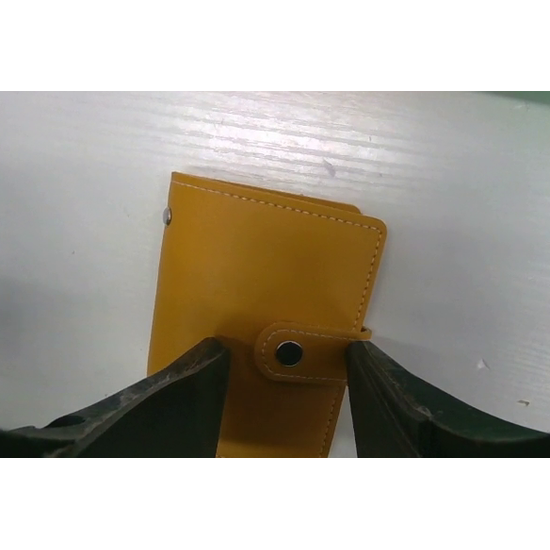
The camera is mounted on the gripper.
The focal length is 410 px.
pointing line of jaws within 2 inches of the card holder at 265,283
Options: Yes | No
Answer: Yes
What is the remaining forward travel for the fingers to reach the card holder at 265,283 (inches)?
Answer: 0.6 inches
